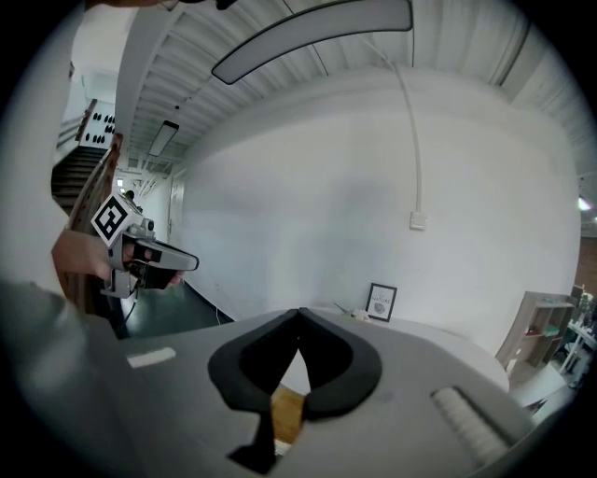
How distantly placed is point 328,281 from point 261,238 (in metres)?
0.61

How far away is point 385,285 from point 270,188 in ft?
3.42

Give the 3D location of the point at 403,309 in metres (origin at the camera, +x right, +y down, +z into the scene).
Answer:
(0.615, 0.414, 0.659)

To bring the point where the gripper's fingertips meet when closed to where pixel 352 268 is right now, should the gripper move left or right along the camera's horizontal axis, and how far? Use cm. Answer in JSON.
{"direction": "right", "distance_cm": 32.9}

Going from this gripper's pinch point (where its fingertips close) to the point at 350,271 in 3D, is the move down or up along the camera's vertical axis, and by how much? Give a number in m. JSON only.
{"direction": "down", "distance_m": 0.143}

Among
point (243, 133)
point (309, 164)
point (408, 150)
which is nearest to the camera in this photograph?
point (408, 150)

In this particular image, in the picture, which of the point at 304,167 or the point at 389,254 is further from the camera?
the point at 304,167

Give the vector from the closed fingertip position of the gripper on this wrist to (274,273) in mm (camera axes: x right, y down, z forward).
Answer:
(-178, 214, 962)

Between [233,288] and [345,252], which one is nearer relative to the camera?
[345,252]

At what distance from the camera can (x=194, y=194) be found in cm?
169.6

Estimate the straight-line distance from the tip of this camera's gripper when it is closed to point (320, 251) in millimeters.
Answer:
799

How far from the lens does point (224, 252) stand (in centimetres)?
136.5

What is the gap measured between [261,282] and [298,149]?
1.09 metres

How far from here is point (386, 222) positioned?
2.306 feet

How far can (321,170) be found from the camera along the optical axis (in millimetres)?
860

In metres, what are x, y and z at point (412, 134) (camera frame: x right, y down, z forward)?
(0.677, -0.617, 0.579)

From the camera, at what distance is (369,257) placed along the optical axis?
2.471 feet

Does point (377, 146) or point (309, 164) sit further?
point (309, 164)

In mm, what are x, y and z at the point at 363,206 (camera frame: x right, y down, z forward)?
(374, -185, 757)

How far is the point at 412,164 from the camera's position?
607 mm

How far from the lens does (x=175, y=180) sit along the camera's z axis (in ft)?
7.21

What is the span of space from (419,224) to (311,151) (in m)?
0.81

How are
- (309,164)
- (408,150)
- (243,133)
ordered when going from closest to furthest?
(408,150) < (309,164) < (243,133)

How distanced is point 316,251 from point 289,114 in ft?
3.75

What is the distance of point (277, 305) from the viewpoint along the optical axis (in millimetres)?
1078

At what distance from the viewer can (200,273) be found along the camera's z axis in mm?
1686

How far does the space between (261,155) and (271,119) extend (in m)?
0.38
